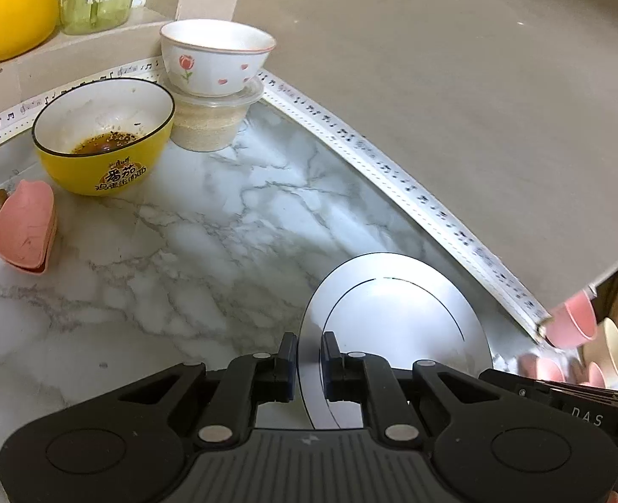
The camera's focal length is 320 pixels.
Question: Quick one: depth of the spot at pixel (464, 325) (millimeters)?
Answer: 206 mm, roughly.

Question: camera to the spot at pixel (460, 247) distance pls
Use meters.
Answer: The camera is 0.277 m from the spot at pixel (460, 247).

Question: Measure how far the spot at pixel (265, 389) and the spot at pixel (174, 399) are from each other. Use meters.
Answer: I'd say 0.033 m.

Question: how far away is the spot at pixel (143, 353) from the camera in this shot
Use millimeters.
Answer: The depth is 186 mm.

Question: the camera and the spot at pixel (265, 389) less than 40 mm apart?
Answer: no

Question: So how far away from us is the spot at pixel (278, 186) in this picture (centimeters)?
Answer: It's about 32.6 cm away.

